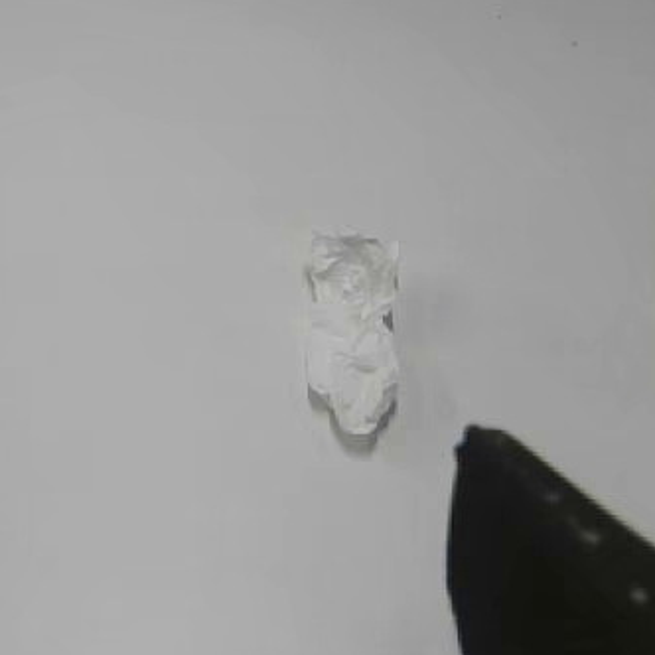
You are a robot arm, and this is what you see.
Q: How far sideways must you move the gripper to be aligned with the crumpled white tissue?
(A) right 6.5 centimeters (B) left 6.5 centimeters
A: A
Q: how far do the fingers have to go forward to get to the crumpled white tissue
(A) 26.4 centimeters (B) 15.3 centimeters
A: A
